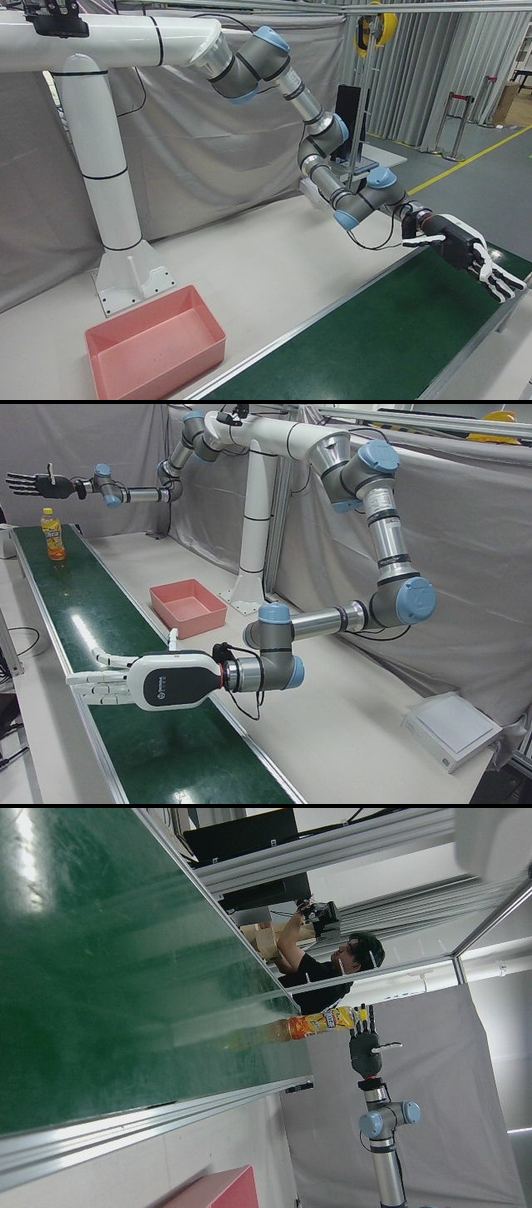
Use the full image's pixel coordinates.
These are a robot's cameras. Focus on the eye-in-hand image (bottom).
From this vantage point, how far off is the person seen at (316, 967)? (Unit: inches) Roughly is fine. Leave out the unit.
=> 79
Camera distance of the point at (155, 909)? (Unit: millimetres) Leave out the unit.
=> 326
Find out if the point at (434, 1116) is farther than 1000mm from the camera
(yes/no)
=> Yes
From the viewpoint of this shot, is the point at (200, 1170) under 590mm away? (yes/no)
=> No
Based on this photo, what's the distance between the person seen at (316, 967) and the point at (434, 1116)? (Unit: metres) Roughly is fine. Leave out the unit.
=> 0.89
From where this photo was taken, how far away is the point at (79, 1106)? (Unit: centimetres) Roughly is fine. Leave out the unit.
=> 19
